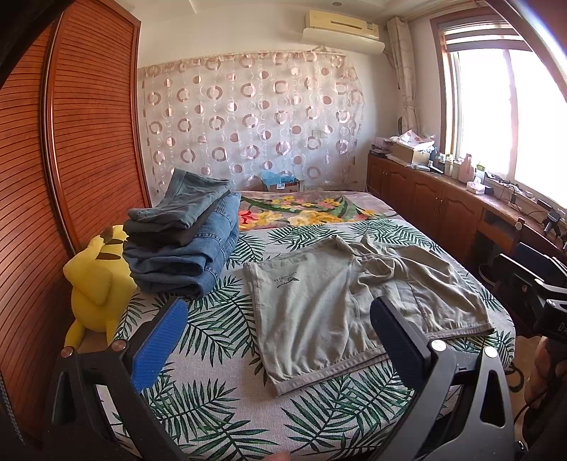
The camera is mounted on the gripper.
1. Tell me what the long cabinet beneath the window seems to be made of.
Brown wood
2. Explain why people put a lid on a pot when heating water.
A lid traps heat and steam, so the water boils faster.
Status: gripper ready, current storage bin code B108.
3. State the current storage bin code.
The current storage bin code is B108.
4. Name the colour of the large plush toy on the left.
Yellow
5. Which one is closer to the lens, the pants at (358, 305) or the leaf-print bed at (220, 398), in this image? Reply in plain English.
Pretty sure it's the leaf-print bed.
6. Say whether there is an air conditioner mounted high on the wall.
Yes, there is an air conditioner high on the back wall.
